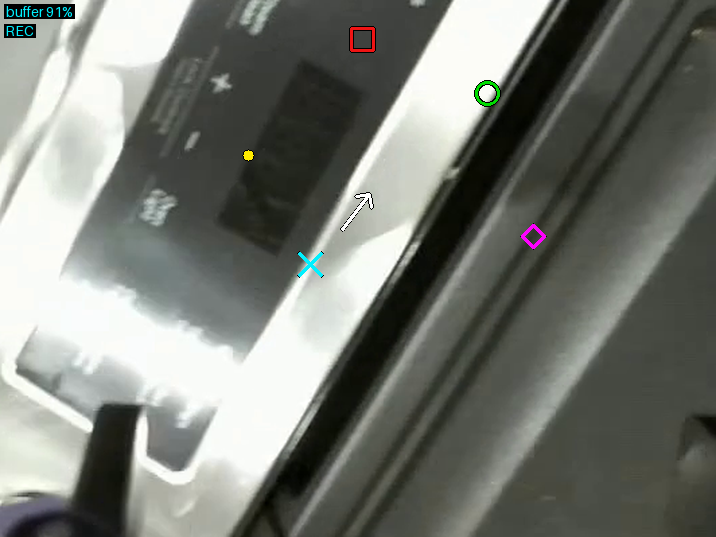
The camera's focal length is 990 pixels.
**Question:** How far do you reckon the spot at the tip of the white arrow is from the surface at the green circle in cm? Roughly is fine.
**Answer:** Roughly 5 centimeters

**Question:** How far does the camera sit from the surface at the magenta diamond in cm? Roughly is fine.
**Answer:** Roughly 33 centimeters

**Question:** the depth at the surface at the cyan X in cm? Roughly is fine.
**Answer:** Roughly 35 centimeters

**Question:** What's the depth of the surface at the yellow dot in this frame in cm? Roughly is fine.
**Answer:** Roughly 34 centimeters

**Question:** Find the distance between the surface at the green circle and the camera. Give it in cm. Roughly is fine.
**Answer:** Roughly 33 centimeters

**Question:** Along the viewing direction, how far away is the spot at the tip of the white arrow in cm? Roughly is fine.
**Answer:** Roughly 34 centimeters

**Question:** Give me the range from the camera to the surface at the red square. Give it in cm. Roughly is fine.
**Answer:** Roughly 34 centimeters

